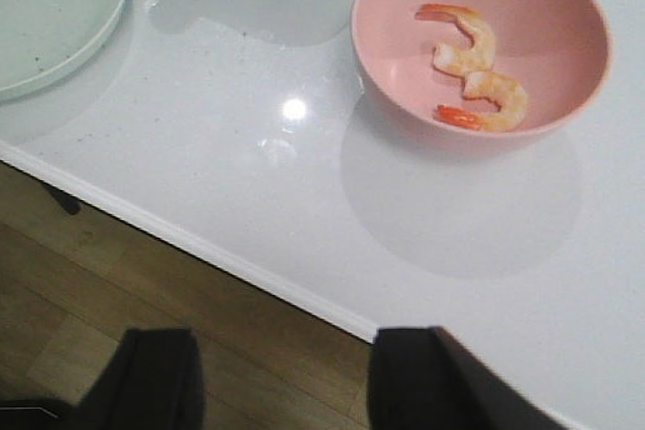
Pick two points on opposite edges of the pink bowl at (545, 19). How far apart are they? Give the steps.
Real size ≈ 13.5 cm
Opposite edges: (360, 70), (602, 15)
Size in the image = √((602 − 360)² + (70 − 15)²) = 248 px
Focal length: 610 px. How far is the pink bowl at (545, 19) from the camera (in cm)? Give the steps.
Depth = focal length × real size / size in the image = 610 × 13.5 / 248 = 33.2 cm
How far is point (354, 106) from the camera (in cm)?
37.5
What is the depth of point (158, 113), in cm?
37.1
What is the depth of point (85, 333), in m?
1.087
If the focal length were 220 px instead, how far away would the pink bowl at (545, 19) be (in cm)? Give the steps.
Depth = focal length × real size / size in the image = 220 × 13.5 / 248 = 12.0 cm
